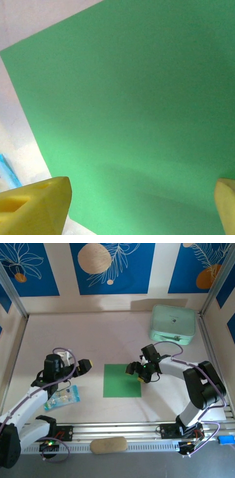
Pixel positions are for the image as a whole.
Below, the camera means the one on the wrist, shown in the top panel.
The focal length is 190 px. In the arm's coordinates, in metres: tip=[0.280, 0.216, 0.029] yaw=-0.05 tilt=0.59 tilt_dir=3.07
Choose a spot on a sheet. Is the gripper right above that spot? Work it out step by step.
Sheet: pixel (133, 98)
Spot straight below the gripper: (162, 166)
Error right in the image ≈ -0.019 m
Error up in the image ≈ 0.036 m
Image right, in the arm's axes = (cos(yaw), sin(yaw)) = (cos(-0.05), sin(-0.05)) = (0.999, -0.050)
Image up, in the arm's axes = (-sin(yaw), cos(yaw)) = (0.050, 0.999)
Move = error right × image right + error up × image up = -0.019 × (0.999, -0.050) + 0.036 × (0.050, 0.999) = (-0.017, 0.037) m
Goal = tip + move = (0.280, 0.216) + (-0.017, 0.037) = (0.263, 0.253) m
Length of the move = √((-0.017)² + 0.037²) = 0.041 m
Lined up (within 0.02 m)? 0.041 ≥ 0.02, so no
